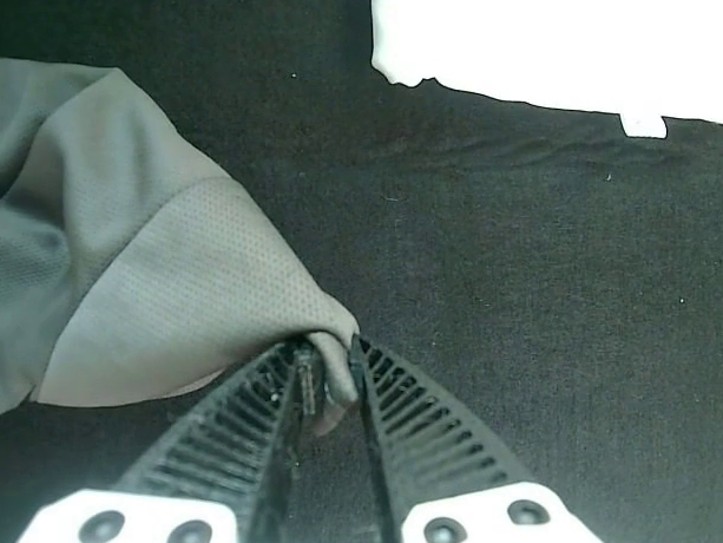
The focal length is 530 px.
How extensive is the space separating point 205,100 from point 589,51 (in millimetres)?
160

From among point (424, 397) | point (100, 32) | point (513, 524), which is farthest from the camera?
point (100, 32)

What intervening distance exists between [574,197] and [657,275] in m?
0.051

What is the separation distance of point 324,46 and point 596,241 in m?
0.141

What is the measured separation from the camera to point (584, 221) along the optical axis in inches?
9.02

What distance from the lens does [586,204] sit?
0.229 metres

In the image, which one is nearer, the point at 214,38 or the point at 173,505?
the point at 173,505

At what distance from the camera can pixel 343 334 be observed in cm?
13.2

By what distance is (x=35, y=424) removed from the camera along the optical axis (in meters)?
0.207

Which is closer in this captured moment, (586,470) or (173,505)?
(173,505)

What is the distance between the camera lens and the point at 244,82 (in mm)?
214

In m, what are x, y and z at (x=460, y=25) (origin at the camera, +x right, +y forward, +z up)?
(0.041, 0.218, 0.101)

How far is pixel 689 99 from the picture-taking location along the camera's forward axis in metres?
0.229

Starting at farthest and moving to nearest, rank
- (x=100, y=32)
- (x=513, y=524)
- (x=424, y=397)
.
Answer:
(x=100, y=32), (x=424, y=397), (x=513, y=524)

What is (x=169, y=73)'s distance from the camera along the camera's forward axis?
0.211 metres

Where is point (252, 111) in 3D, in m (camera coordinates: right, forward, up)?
(-0.043, 0.215, 0.064)

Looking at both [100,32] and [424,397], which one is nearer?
[424,397]

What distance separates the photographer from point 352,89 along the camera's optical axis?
0.219 meters

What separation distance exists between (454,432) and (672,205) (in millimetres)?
193

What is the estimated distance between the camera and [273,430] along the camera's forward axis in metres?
0.097

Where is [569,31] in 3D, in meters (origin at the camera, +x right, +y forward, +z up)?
(0.087, 0.222, 0.101)

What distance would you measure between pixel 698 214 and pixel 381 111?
149 millimetres

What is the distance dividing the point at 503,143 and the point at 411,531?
184 millimetres
